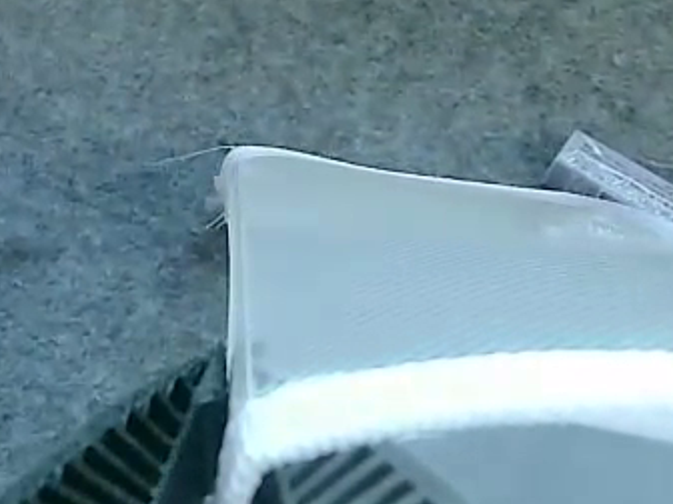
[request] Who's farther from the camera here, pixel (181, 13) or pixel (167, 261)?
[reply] Pixel (181, 13)
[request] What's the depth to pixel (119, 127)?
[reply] 31.0cm
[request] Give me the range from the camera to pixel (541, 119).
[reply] 32.5cm
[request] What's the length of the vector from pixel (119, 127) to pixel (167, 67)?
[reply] 3.0cm
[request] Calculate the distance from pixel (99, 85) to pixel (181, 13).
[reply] 4.3cm
